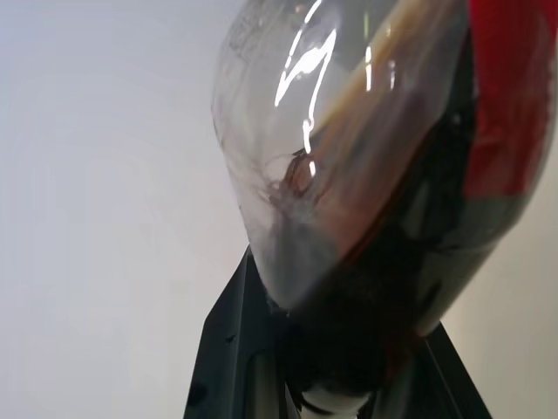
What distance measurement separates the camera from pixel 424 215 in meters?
0.088

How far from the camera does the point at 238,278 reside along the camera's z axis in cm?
7.4

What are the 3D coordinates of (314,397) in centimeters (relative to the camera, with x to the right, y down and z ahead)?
(0.7, 3.8, 7.0)

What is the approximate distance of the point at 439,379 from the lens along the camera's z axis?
0.202 feet

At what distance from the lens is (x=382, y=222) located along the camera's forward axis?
0.065 metres

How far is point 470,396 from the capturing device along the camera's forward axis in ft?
0.202

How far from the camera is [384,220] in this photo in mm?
66

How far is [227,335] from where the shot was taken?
6.3 cm

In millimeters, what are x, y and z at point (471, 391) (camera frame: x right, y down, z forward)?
(36, 34, 63)

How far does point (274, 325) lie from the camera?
0.211ft

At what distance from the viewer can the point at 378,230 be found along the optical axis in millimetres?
61
